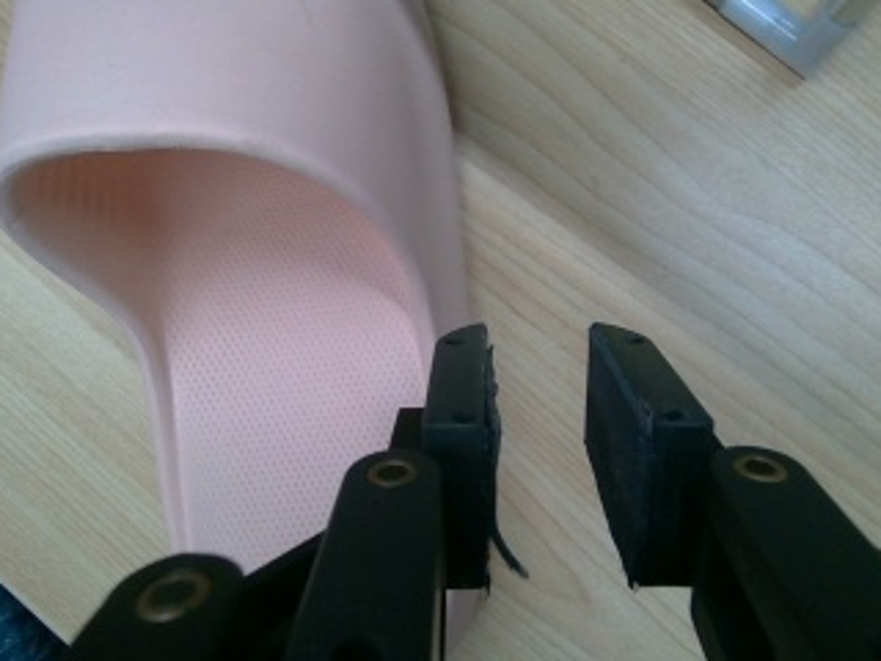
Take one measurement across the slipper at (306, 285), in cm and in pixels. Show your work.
Physical span ≈ 9.9 cm
Opposite edges: (72, 285), (463, 285)
Span in the image = 463 - 72 = 391 px
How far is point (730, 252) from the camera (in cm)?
18.7
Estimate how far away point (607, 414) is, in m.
0.093
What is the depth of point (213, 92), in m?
0.117
